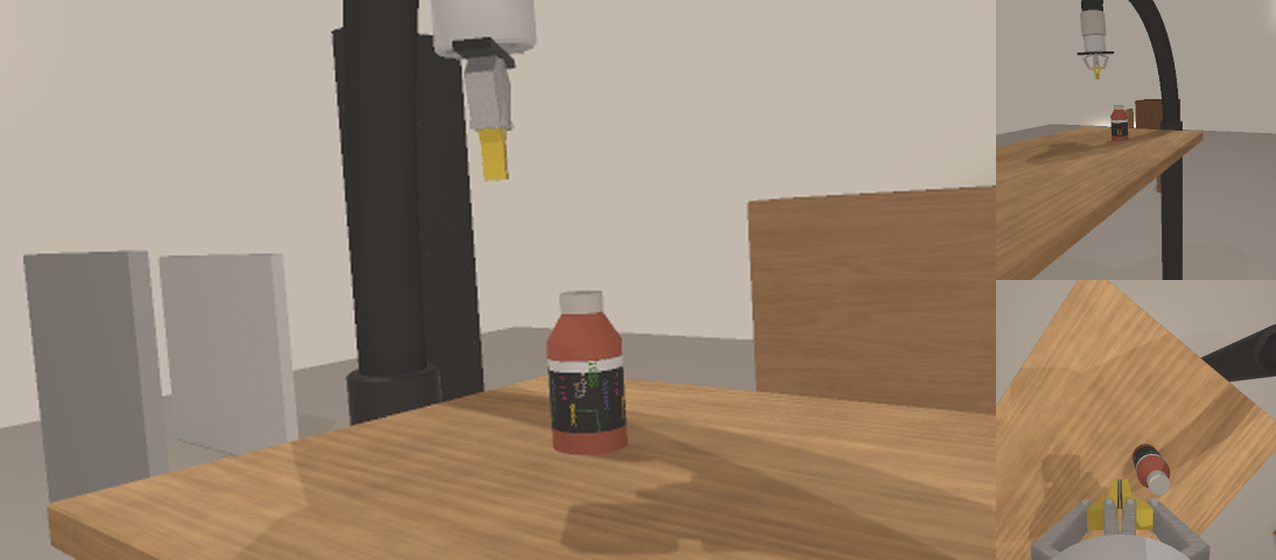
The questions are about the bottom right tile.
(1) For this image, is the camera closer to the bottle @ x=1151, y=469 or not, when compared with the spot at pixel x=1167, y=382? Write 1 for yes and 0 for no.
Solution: 1
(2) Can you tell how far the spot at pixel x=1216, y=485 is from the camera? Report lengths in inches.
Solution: 14.3 in
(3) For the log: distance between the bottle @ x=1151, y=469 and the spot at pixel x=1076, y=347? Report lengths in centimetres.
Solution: 24.6 cm
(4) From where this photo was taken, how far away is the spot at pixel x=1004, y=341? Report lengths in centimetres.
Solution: 88.7 cm
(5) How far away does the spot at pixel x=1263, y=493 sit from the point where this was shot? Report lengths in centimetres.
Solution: 125.1 cm
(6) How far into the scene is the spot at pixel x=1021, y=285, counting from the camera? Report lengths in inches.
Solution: 33.9 in
